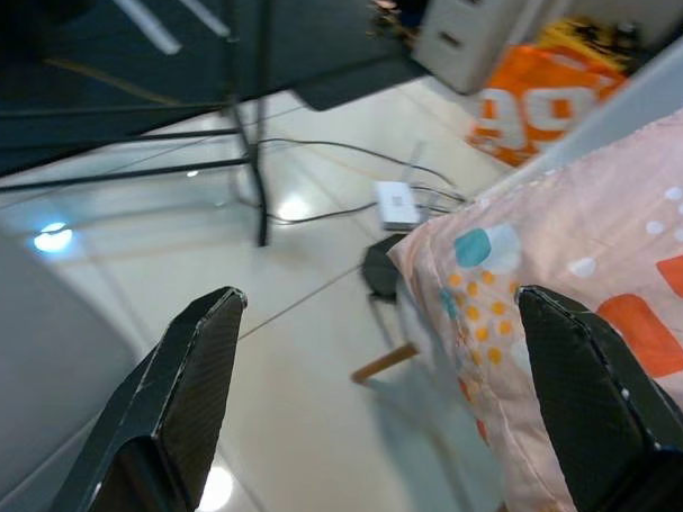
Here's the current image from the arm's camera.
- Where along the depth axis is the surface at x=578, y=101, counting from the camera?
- about 48.9 in
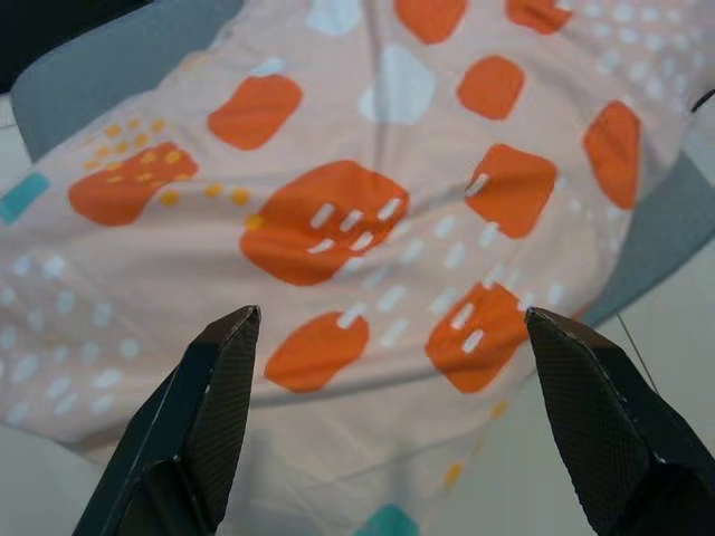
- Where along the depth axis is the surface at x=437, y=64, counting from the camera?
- about 11.7 in
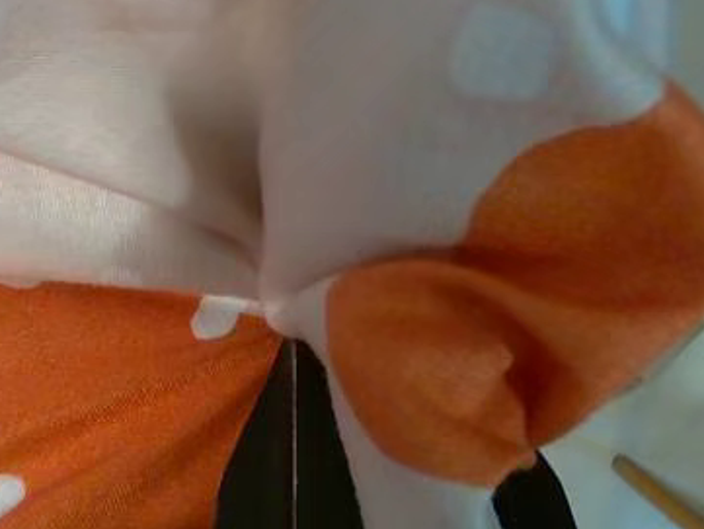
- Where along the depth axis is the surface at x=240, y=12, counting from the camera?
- about 3.0 in
